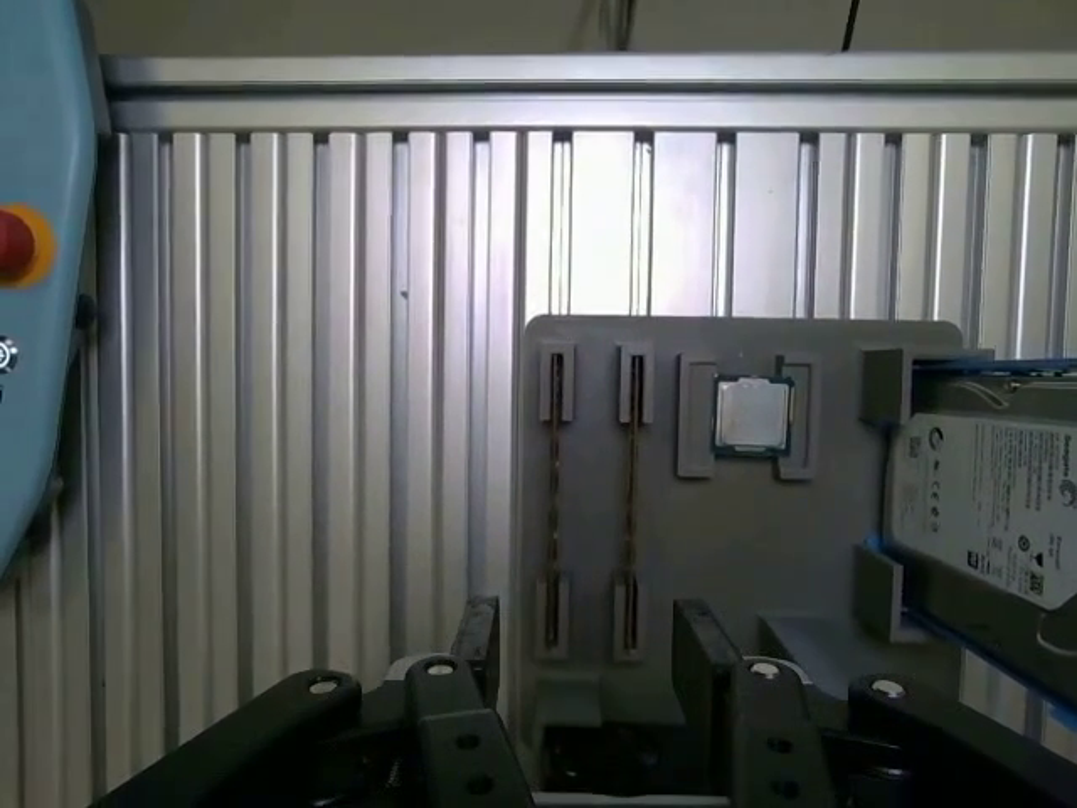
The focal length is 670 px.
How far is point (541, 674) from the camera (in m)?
0.327
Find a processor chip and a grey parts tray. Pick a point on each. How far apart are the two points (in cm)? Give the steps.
Processor chip: pixel (753, 404), depth: about 30.3 cm
Grey parts tray: pixel (749, 534), depth: about 31.7 cm
Gap across the image: about 6.2 cm
Depth gap = 31.7 - 30.3 = 1.4 cm
Distance = sqrt(gap across the image^2 + depth gap^2) = sqrt(6.2^2 + 1.4^2) = 6.4 cm
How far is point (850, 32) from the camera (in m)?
0.318
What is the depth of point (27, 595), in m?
0.344
